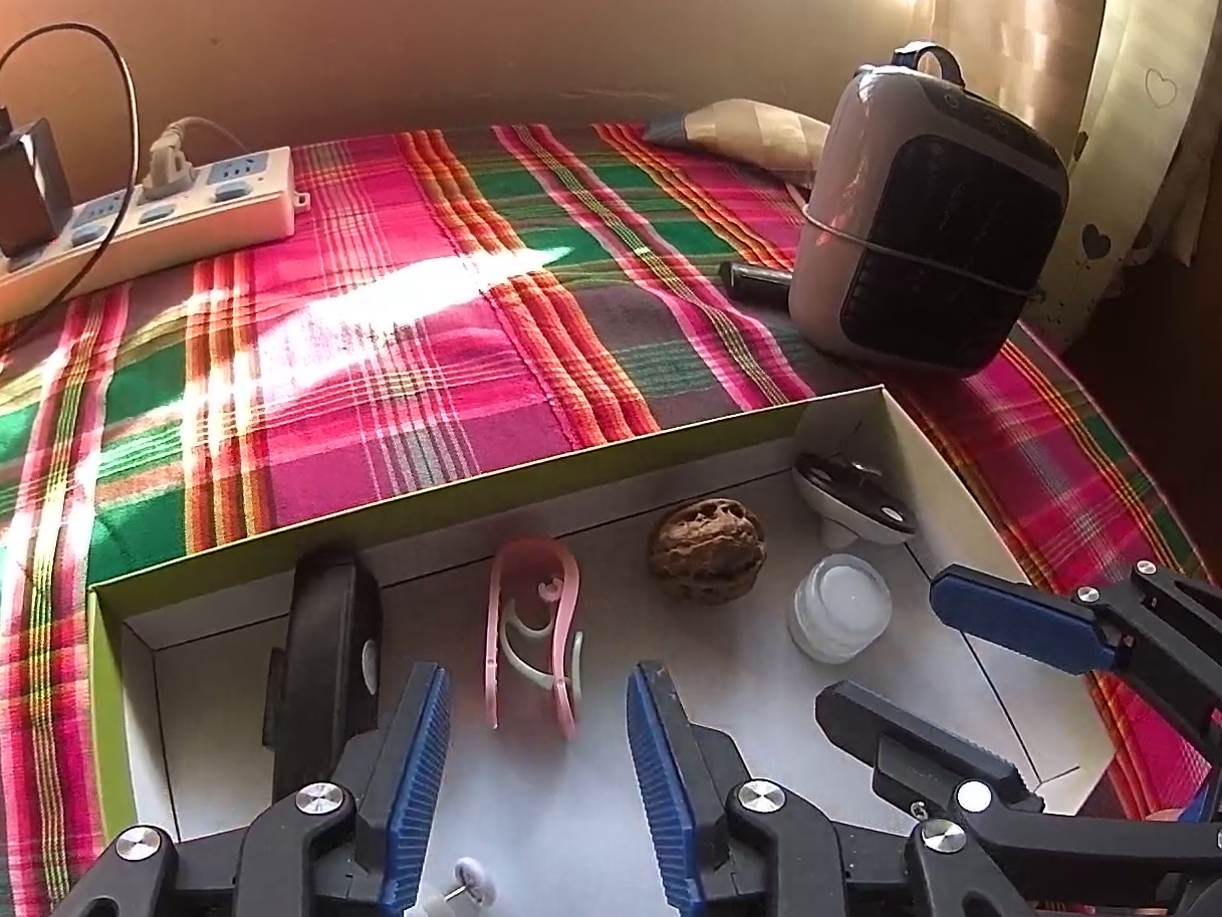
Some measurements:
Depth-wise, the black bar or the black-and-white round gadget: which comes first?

black bar

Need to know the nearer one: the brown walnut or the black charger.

brown walnut

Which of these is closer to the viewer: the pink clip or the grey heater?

pink clip

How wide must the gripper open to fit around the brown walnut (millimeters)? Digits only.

30

